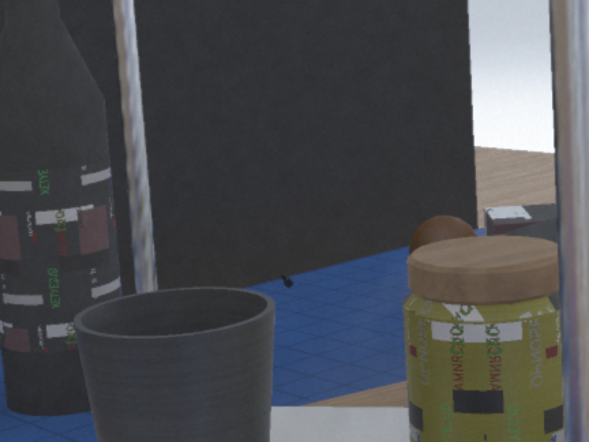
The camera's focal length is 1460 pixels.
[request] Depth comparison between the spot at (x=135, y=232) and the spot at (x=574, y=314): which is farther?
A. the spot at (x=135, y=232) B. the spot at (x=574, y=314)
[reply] A
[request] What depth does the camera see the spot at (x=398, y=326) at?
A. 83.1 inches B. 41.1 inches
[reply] B
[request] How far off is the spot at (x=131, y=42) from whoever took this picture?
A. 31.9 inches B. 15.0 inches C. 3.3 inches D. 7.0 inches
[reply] A
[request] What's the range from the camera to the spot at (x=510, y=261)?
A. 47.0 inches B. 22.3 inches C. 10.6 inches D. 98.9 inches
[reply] B
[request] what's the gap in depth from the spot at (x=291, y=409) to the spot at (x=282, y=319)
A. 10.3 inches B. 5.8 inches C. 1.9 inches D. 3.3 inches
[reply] A
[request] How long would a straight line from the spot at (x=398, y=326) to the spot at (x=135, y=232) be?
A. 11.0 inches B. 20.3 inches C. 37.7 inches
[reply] A
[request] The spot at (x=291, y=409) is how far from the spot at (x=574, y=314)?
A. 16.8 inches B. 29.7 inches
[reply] A
